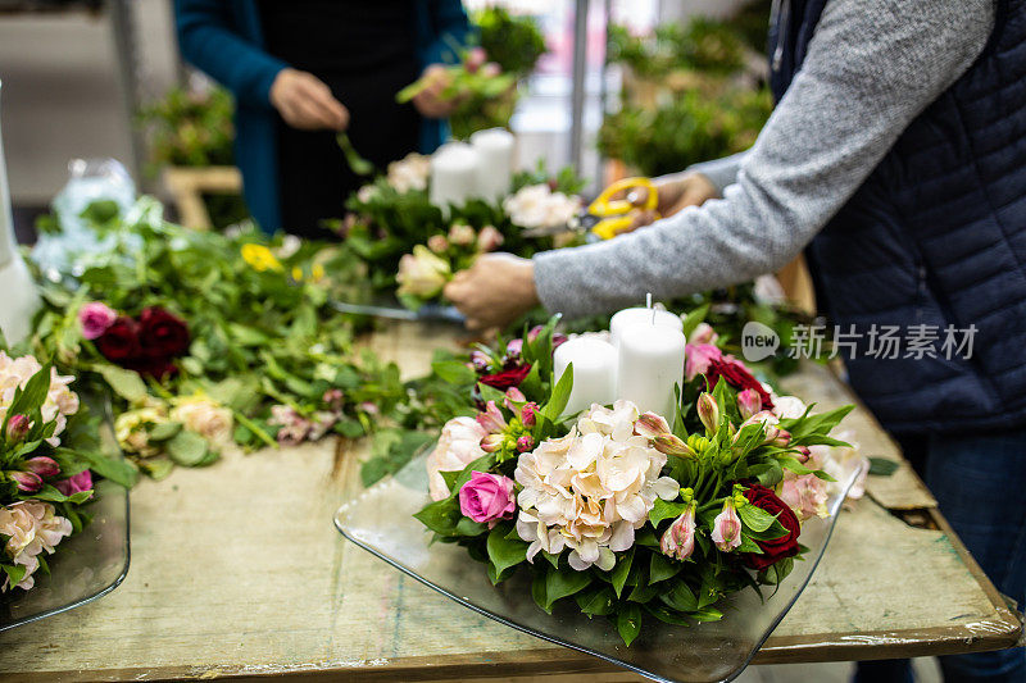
**which one closer to camera, the white candle in wreath @ (650, 367) or the scissors?**
Going with the white candle in wreath.

**So how far is the scissors @ (608, 210) from the cream hydrangea flower @ (590, 488), in feet?**
About 1.9 feet apart.

**how far away is the bouquet on table @ (627, 477) from the camera in this shot
Report lengths in feet.**
Close to 3.7 feet.

